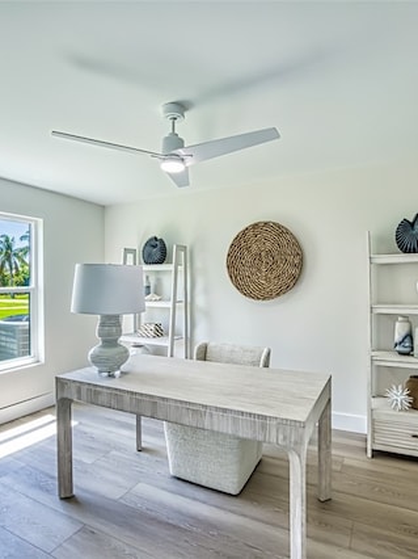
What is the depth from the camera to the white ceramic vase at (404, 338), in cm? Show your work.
Edge pixels: (403, 316), (403, 355)
True span across the view ~ 30.5 cm
Apparent span = 355 - 316 = 39 px
Focal length ~ 340 px
Depth = focal length * true span / apparent span = 340 * 30.5 / 39 = 265.9 cm
